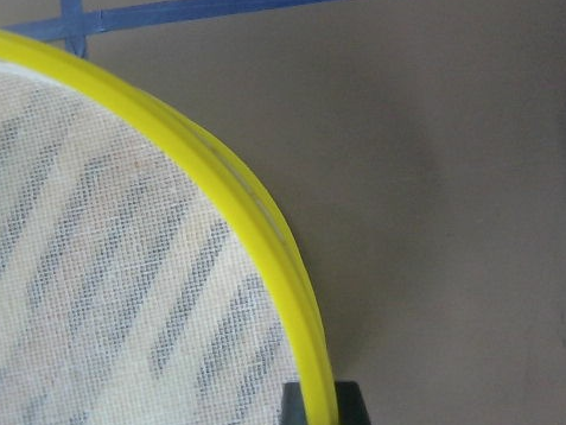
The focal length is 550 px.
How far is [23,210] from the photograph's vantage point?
16.1 centimetres

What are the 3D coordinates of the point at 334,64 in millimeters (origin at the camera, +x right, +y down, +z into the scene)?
(23, -66, 244)

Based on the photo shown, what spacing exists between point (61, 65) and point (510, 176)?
19.2 centimetres

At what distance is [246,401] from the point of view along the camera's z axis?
0.513ft

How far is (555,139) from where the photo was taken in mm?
240

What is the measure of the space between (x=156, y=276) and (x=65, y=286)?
0.027 metres

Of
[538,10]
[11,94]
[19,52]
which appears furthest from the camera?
[538,10]

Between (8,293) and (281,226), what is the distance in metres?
0.110

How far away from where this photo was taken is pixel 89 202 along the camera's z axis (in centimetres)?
15.9

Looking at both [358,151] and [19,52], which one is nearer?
[19,52]

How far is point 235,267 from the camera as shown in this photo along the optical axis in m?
0.156

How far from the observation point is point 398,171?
0.802 ft

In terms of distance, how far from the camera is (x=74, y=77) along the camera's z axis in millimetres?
126

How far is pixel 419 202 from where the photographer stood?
0.244m

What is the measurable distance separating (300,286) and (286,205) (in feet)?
0.400

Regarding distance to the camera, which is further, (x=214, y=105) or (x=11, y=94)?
(x=214, y=105)

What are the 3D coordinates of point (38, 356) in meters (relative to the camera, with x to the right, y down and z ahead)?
(-0.073, 0.043, 0.164)

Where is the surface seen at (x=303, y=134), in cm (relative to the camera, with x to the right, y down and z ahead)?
(0.9, -3.5, 24.6)

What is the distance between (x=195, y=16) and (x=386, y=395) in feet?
0.630

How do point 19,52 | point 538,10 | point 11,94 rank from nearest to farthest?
point 19,52
point 11,94
point 538,10

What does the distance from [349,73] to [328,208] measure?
6.1 cm

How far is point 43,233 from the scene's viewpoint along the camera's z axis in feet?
0.529

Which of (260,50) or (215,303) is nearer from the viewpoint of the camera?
(215,303)
